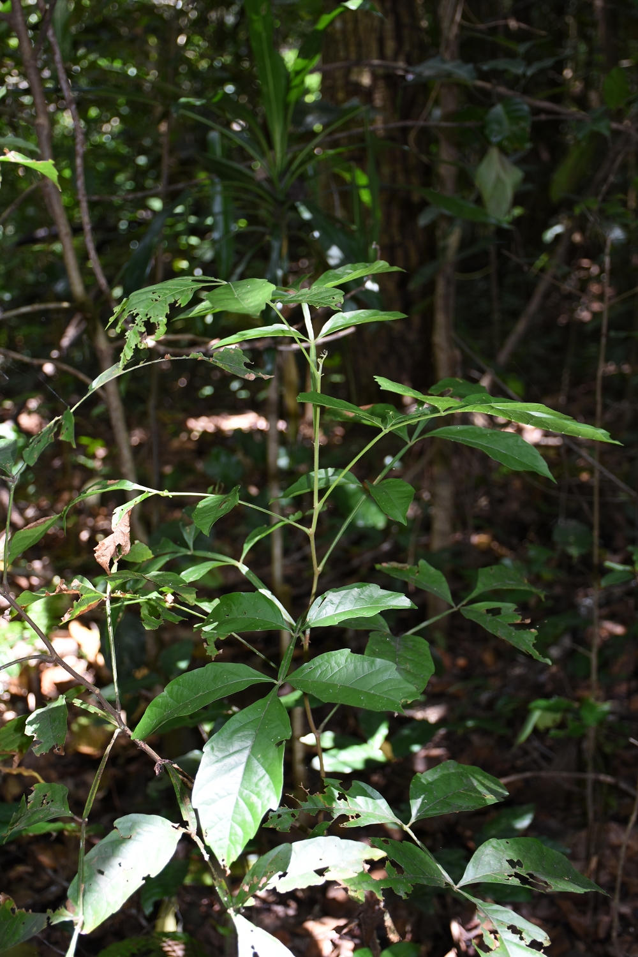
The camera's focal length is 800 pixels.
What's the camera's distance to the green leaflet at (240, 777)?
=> 46.9 centimetres
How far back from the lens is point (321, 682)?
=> 51.6 centimetres
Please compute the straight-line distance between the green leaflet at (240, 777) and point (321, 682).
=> 8.0 centimetres
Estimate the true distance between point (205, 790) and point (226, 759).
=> 2.1 centimetres
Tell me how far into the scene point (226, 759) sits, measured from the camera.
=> 47.6 centimetres
